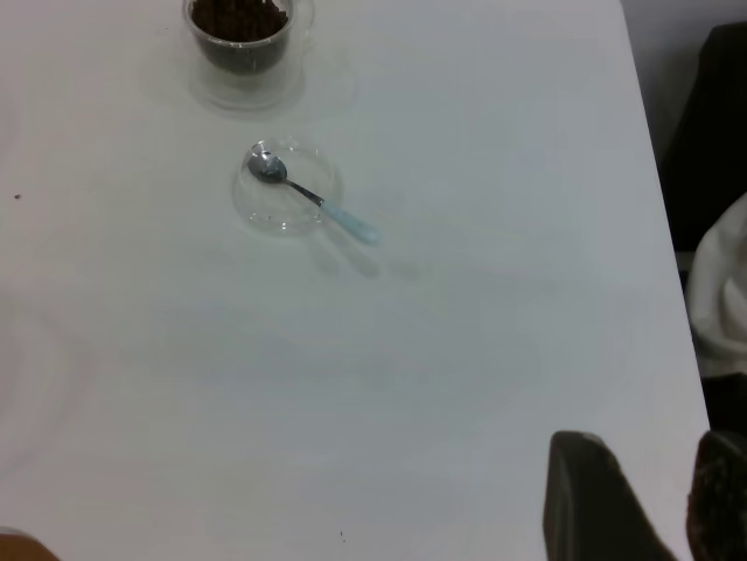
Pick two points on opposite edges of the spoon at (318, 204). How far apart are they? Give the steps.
Actual size ~ 12.7 cm
Edge pixels: (252, 155), (372, 245)
Size in pixels = sqrt((372 - 252)**2 + (245 - 155)**2) = 150 px
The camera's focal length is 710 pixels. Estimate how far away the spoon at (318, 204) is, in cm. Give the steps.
Distance from the camera = focal length * actual size / size in pixels = 710 * 12.7 / 150 = 60.1 cm
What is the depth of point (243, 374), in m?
0.489
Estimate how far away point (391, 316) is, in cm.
52.1
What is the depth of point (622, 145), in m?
0.624
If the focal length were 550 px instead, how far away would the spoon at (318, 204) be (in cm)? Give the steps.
Distance from the camera = focal length * actual size / size in pixels = 550 * 12.7 / 150 = 46.6 cm
